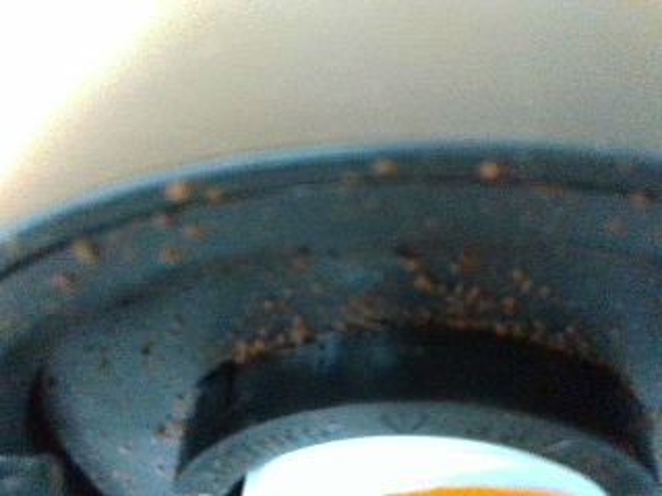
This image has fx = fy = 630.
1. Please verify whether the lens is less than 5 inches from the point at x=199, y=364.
Yes.
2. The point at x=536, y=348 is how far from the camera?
2.5 inches.
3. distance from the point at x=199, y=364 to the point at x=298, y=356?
0.5 inches.
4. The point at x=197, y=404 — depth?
2.9 inches.
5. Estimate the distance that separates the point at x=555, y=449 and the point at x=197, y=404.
1.5 inches.
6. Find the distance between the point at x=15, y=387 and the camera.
2.6 inches.
